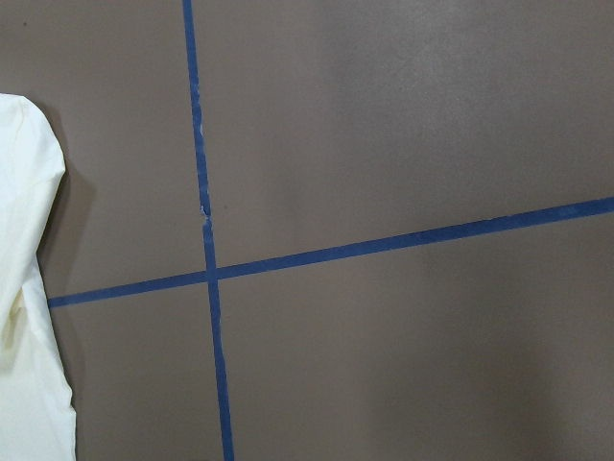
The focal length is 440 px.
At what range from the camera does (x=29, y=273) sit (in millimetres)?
442

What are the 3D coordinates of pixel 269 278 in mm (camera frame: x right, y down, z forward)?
(-33, 41, 372)

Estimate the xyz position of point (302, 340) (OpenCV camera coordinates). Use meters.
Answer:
(-0.004, 0.090, 0.357)

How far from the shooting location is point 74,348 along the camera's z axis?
0.431 metres

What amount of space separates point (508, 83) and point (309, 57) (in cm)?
16.2

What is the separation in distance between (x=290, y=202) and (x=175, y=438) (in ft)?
0.747

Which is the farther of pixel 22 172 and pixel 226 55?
pixel 22 172

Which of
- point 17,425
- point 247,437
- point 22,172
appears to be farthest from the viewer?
point 22,172

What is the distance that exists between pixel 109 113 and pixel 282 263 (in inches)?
9.59

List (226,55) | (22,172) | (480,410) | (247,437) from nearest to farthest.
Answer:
(480,410), (247,437), (226,55), (22,172)

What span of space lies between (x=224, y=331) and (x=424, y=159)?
218 mm

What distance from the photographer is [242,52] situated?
40.4 centimetres

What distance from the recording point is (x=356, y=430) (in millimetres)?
336

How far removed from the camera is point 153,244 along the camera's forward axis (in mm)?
414

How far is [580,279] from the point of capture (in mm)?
299

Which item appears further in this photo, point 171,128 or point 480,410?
point 171,128

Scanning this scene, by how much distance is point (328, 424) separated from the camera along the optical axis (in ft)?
1.126

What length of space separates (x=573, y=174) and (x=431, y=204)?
0.097 m

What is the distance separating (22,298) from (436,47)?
446 millimetres

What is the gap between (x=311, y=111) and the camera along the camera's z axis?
0.376m

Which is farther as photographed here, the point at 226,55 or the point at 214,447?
the point at 226,55

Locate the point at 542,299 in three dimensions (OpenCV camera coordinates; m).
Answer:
(0.161, 0.048, 0.305)

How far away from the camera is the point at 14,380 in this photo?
0.445 meters
